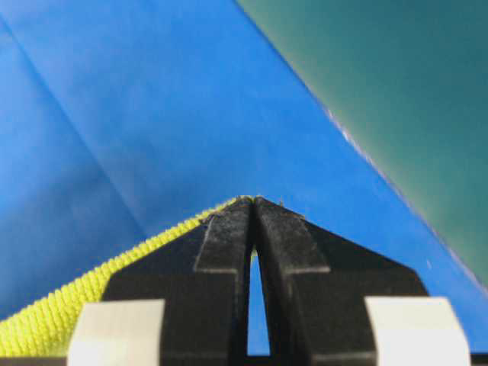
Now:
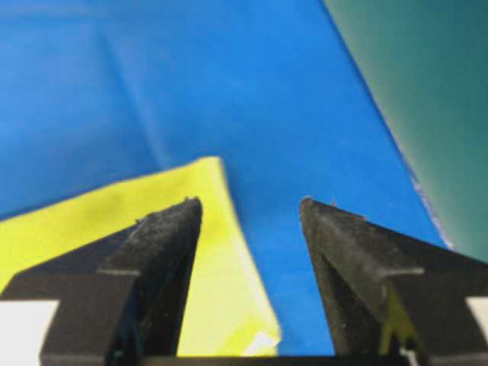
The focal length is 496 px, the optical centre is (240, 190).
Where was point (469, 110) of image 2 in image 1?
[360, 39]
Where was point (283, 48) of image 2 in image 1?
[179, 30]
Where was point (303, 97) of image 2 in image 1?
[205, 69]
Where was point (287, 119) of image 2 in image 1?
[195, 91]
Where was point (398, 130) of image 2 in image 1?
[299, 74]
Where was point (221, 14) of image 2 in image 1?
[117, 14]
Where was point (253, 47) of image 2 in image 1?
[152, 36]
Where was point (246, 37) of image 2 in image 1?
[144, 29]
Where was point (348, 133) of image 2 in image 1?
[253, 89]
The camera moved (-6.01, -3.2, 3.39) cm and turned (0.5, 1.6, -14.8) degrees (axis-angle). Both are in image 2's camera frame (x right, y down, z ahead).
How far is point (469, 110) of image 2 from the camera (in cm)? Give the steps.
Match in image 1: (360, 39)
Lens distortion: small
With the camera's turn undone = (360, 39) rotated by (-0.5, -1.6, 14.8) degrees = (379, 78)
Disparity in x = 379 − 469 = -90 px
Pixels from centre = 379 − 240 = 139 px
Depth = (focal length × move right − pixels from centre × move ahead) / disparity = (496 × (-6.01) − 139 × 3.39) / (-90) = (-2980.96 − 471.21) / (-90) = -3452.17 / (-90) = 38.4 cm
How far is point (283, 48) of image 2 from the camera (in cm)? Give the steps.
Match in image 1: (179, 30)
Lens distortion: small
With the camera's turn undone = (179, 30) rotated by (-0.5, -1.6, 14.8) degrees = (208, 22)
Disparity in x = 208 − 283 = -75 px
Pixels from centre = 208 − 240 = -32 px
Depth = (focal length × move right − pixels from centre × move ahead) / disparity = (496 × (-6.01) − (-32) × 3.39) / (-75) = (-2980.96 − (-108.48)) / (-75) = -2872.48 / (-75) = 38.3 cm
